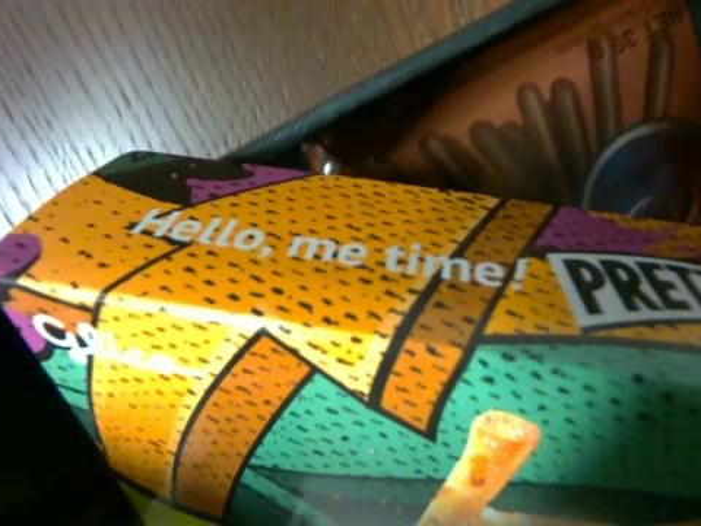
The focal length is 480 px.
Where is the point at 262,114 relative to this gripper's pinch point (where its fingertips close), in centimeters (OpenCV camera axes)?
(-3.3, -7.7, 4.3)

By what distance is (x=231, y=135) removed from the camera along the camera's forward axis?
5.50 inches

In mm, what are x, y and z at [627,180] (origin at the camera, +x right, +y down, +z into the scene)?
(51, -15, 83)

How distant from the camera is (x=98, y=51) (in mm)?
135

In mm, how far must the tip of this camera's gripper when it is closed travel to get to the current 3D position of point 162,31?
120

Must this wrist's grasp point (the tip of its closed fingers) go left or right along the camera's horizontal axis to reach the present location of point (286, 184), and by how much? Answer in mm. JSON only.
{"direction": "left", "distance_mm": 17}

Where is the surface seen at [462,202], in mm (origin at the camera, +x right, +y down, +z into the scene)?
(15, -8, 64)

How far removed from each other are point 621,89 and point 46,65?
146 millimetres

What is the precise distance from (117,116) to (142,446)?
11.0cm

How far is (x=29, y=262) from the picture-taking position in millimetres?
56

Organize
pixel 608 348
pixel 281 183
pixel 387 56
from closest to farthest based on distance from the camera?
pixel 608 348 < pixel 281 183 < pixel 387 56

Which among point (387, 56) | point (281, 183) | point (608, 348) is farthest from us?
point (387, 56)

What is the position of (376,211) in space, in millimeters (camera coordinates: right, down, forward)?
(3, -7, 62)

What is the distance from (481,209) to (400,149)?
2.9 cm

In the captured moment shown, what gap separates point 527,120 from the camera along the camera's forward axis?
82 millimetres

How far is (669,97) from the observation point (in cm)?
7.8

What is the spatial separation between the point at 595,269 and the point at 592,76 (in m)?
0.045

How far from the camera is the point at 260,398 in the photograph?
0.053 m

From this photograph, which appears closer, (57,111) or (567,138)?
(567,138)

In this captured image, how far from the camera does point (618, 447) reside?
0.046 metres

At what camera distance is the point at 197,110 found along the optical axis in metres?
0.138

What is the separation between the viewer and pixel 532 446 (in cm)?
4.8

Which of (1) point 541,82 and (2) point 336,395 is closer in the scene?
(2) point 336,395

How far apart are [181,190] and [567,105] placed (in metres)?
0.065

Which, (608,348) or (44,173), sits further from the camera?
(44,173)

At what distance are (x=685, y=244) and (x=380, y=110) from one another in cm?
5.3

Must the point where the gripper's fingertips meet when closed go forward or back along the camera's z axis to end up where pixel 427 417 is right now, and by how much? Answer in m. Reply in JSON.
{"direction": "back", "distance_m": 0.046}
